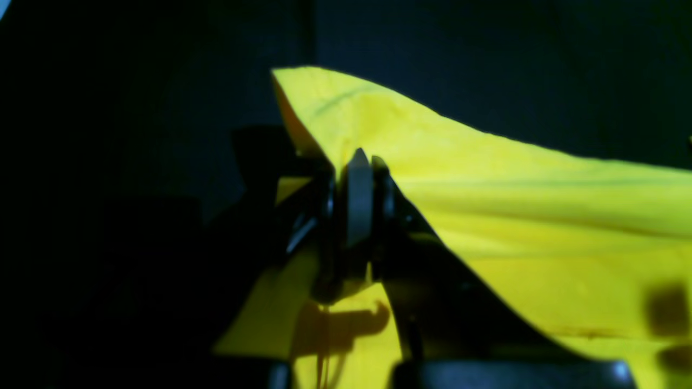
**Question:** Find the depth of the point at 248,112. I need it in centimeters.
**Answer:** It's roughly 19.8 centimeters from the lens.

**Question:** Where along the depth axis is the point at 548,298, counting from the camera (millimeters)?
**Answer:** That's 187 millimeters.

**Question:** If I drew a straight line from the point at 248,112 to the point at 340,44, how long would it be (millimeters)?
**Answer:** Around 89 millimeters.

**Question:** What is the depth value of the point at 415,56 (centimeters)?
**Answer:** 23.3 centimeters.

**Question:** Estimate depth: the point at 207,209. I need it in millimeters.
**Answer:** Roughly 174 millimeters.

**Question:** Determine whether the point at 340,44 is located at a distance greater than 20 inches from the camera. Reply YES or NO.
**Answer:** NO

